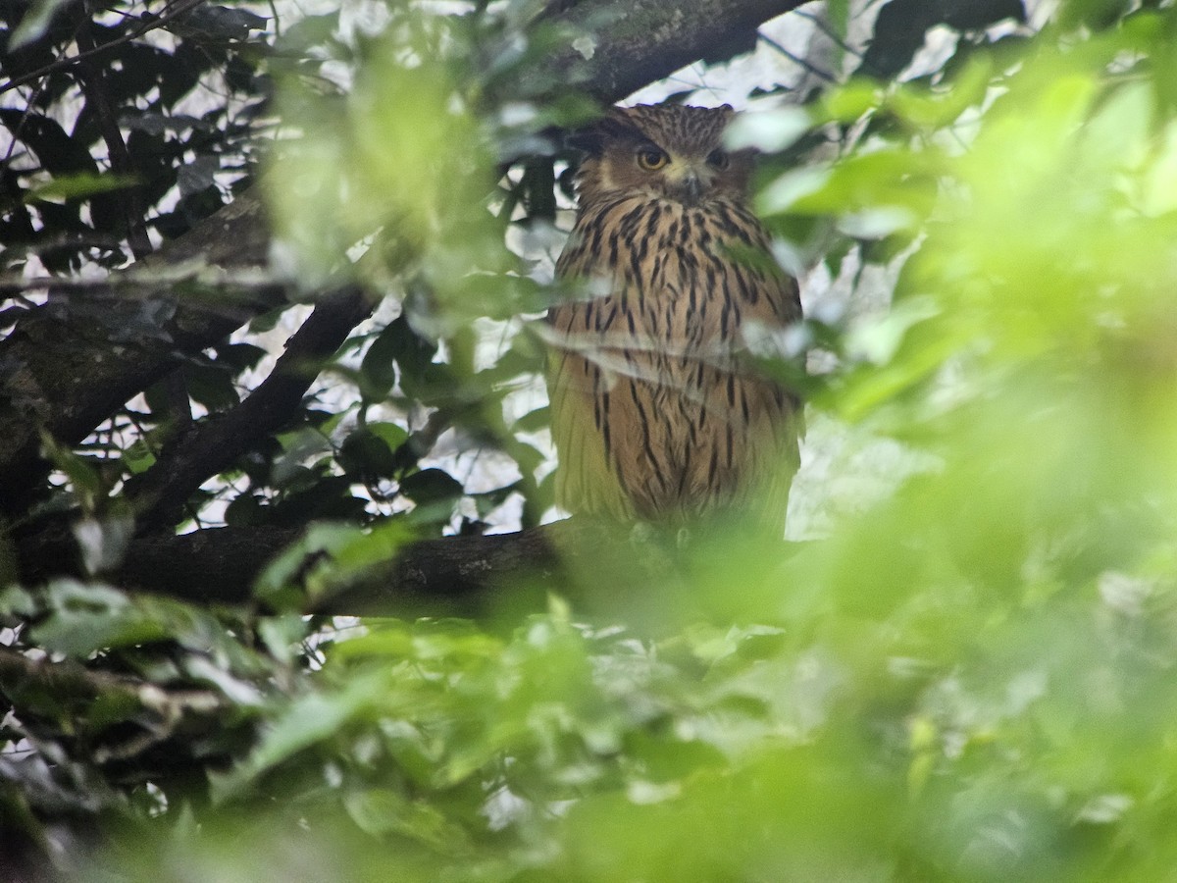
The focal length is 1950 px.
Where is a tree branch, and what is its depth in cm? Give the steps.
Position in the image: (245, 417)
Edges: (139, 518), (365, 296)
Span in pixels = sqrt((365 - 139)**2 + (518 - 296)**2) = 317 px
Real span ~ 36.0 cm
Depth = focal length * real span / span in pixels = 1950 * 36.0 / 317 = 221.5 cm
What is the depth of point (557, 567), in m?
2.291
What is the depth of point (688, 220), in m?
2.758
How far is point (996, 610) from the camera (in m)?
1.341
